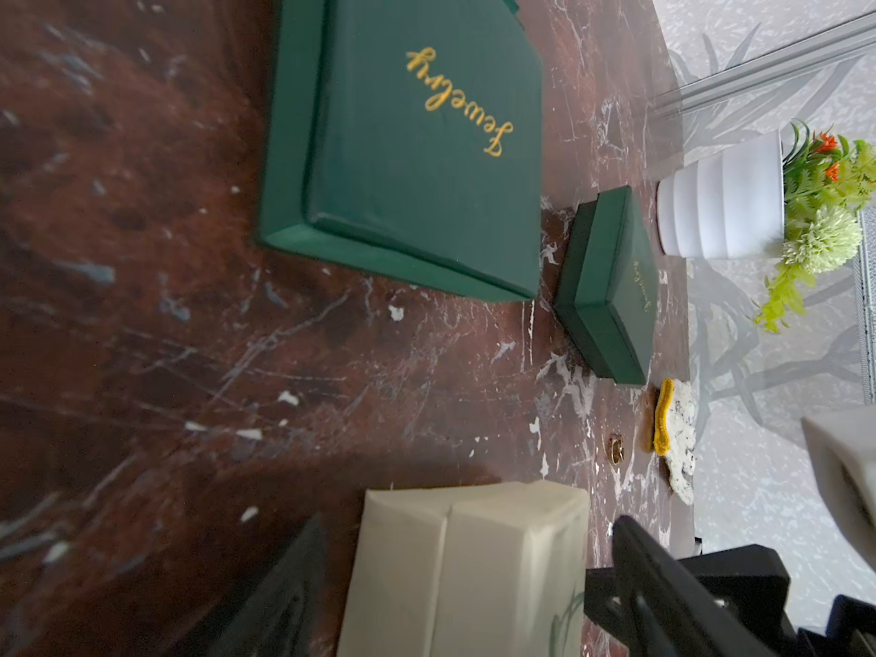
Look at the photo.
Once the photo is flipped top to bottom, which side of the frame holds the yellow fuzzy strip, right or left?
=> Right
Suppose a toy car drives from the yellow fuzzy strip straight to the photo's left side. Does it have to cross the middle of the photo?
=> Yes
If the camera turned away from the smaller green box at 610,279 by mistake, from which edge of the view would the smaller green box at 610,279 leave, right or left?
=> Right
